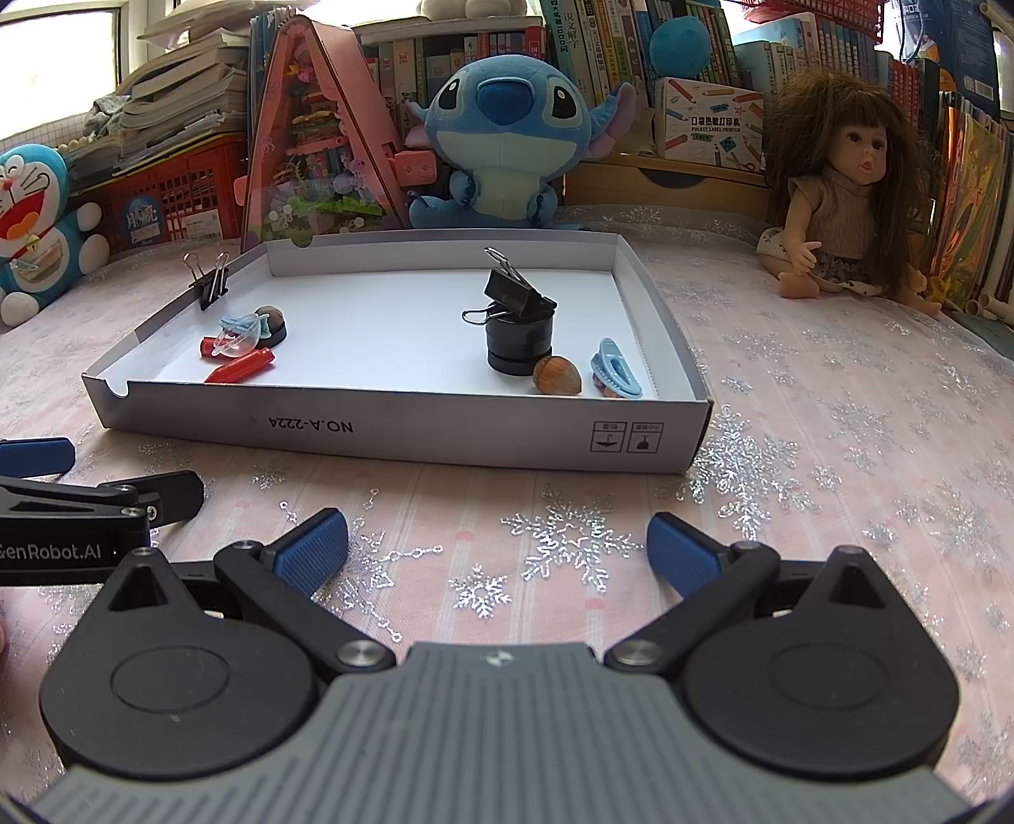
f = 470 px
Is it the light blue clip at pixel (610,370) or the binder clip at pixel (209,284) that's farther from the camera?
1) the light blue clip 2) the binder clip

2)

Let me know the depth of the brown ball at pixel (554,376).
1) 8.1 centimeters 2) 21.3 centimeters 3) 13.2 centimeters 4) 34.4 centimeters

2)

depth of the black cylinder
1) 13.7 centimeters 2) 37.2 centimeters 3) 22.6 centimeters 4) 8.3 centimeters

3)

